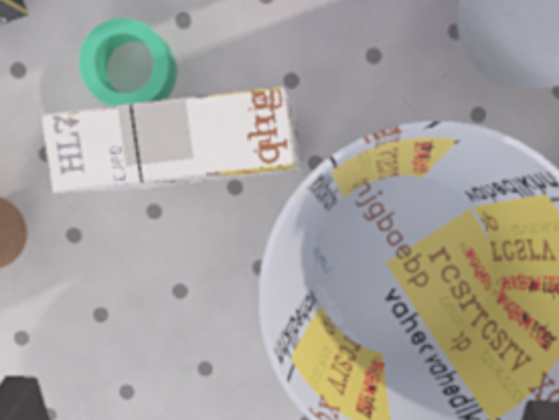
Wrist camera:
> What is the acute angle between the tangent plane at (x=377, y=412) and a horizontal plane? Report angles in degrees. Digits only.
79
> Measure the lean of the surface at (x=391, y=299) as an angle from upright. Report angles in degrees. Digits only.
90
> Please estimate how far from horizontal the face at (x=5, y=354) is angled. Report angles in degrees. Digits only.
0
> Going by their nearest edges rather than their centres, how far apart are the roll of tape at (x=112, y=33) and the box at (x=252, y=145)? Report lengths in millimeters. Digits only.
15
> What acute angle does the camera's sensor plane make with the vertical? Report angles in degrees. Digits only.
85
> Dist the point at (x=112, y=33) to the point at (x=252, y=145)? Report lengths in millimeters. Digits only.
146
